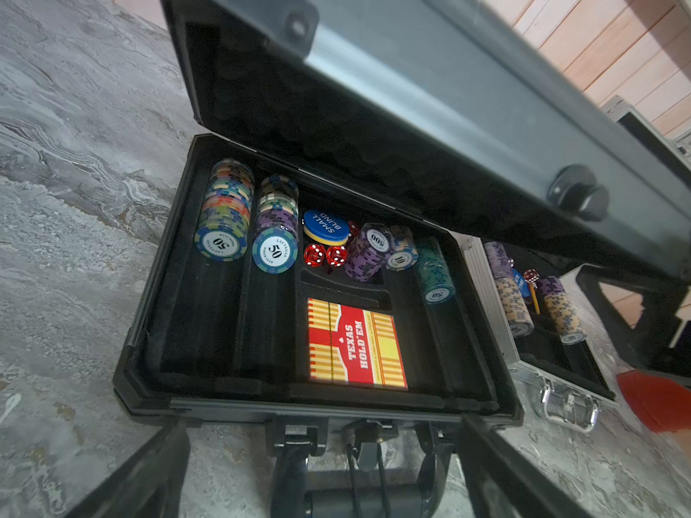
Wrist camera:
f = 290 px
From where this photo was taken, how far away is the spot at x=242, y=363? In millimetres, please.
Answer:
Estimated at 188 millimetres.
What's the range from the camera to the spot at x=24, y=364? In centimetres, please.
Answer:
It's roughly 14.7 centimetres from the lens.
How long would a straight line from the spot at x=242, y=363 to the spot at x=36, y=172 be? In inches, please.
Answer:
The distance is about 8.2 inches.
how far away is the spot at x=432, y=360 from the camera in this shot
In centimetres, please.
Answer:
That's 27.0 centimetres.
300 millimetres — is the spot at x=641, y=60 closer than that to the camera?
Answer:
no
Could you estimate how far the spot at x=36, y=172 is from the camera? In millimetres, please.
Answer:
203 millimetres or so.
